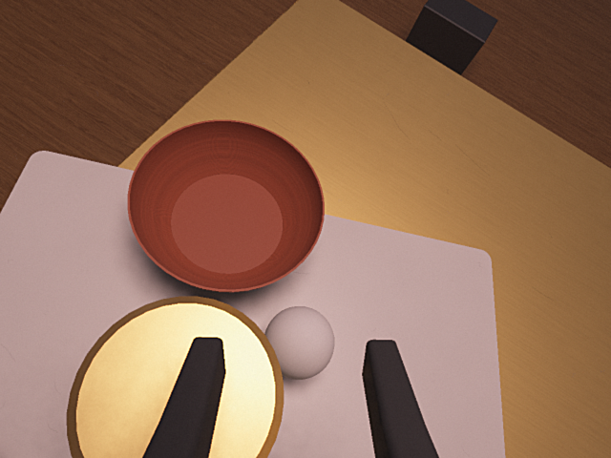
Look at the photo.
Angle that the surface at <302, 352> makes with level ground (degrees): 26
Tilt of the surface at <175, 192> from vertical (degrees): 42
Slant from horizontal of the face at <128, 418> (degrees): 0
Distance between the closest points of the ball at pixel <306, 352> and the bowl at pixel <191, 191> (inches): 0.7
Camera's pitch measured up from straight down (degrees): 27
